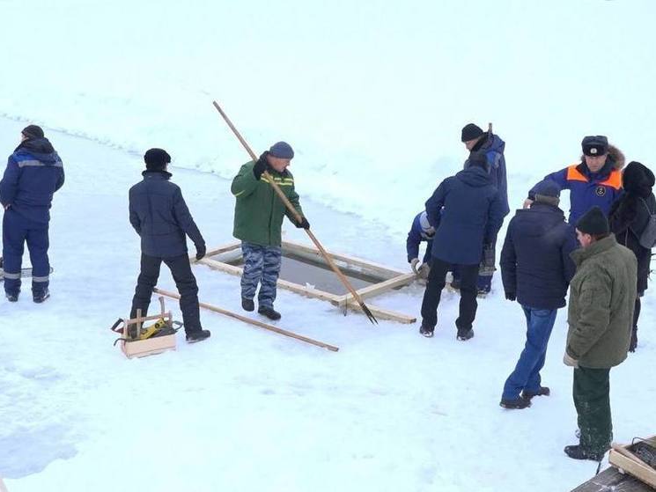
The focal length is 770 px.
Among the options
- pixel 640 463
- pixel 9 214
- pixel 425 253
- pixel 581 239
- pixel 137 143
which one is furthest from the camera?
pixel 137 143

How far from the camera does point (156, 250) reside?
6.41m

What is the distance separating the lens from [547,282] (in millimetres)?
5212

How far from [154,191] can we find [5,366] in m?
1.76

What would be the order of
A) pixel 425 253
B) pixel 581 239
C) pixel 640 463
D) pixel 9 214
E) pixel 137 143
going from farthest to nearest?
1. pixel 137 143
2. pixel 425 253
3. pixel 9 214
4. pixel 581 239
5. pixel 640 463

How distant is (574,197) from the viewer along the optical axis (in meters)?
6.86

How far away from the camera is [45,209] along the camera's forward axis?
7268 millimetres

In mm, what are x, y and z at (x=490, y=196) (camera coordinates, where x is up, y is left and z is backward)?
(421, -1382, -6610)

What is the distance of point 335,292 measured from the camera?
8.33 meters

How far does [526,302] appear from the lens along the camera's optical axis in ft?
17.4

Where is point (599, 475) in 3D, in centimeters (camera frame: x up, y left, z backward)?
(-114, -135, -385)

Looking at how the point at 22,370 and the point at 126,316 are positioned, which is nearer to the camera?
the point at 22,370

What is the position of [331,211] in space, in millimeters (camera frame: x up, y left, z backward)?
(527, -54, -11898)

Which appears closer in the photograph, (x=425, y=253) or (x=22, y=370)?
(x=22, y=370)

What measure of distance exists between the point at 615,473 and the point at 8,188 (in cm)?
559

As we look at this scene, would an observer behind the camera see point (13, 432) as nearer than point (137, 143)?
Yes

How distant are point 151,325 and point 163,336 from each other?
2.05ft

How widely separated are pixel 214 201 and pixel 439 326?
5994 millimetres

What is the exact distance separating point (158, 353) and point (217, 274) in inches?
89.4

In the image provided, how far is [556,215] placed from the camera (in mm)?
5196

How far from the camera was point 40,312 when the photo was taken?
7.08m

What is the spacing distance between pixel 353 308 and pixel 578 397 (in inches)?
123

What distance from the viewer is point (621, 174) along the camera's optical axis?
665cm
